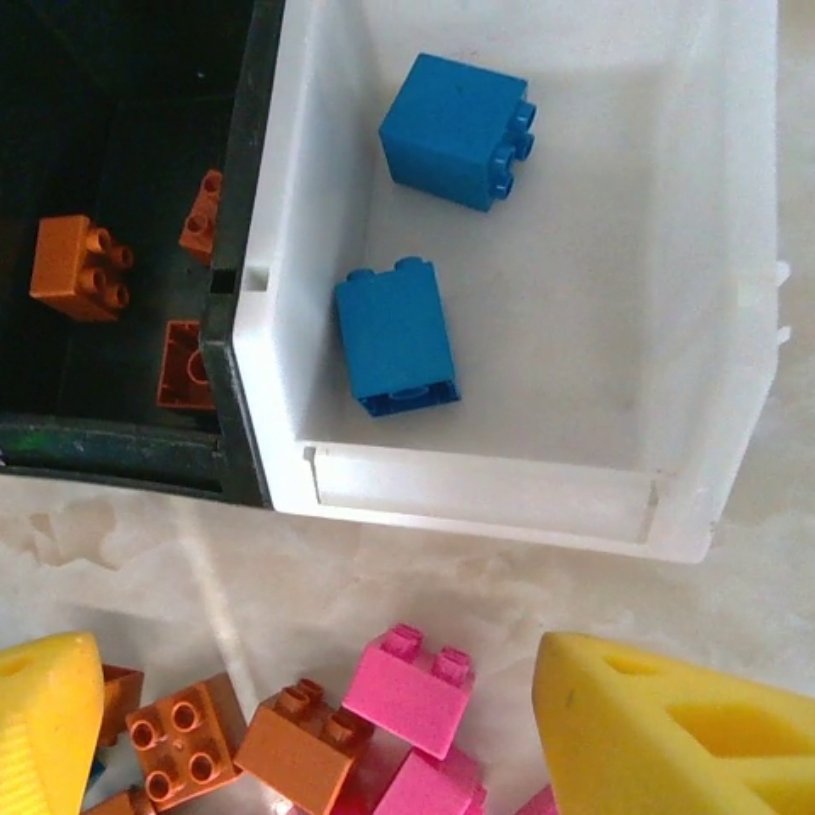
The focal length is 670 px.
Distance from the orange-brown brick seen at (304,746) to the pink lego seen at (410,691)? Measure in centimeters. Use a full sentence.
Taking depth into account, the pink lego seen at (410,691) and the orange-brown brick seen at (304,746) are 3.5 centimeters apart.
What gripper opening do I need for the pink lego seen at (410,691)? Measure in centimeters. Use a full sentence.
The width across the pink lego seen at (410,691) works out to 3.1 centimeters.
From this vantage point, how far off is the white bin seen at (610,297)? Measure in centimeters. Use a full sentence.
Seen from the camera, the white bin seen at (610,297) lies at a depth of 22.0 centimeters.
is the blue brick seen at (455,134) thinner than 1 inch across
nope
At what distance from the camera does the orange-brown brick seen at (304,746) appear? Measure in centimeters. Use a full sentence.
The distance from the camera to the orange-brown brick seen at (304,746) is 19.1 centimeters.
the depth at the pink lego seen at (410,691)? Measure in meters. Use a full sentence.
The camera sees the pink lego seen at (410,691) at a depth of 0.186 meters.
